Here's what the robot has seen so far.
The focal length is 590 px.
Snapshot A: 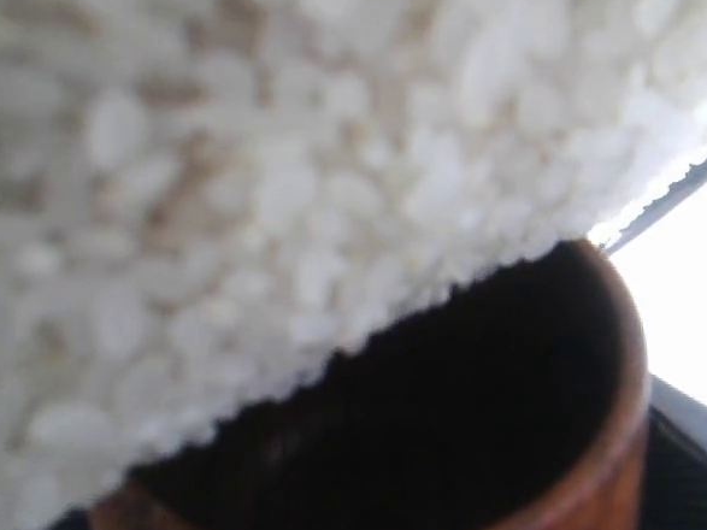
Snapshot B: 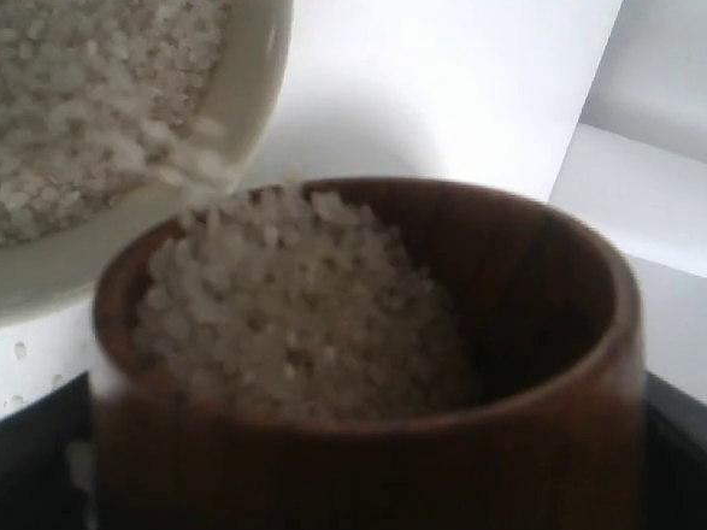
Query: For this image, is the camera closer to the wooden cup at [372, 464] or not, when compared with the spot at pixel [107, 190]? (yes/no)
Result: yes
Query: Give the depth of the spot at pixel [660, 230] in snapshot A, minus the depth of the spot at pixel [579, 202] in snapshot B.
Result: -10.3 cm
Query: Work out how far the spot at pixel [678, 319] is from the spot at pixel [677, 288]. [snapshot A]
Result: 1.9 cm
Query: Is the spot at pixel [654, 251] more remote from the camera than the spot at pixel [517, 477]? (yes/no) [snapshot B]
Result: yes
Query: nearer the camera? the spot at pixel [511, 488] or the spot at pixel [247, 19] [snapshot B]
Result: the spot at pixel [511, 488]
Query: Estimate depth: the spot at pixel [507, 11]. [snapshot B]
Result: 32.3 cm
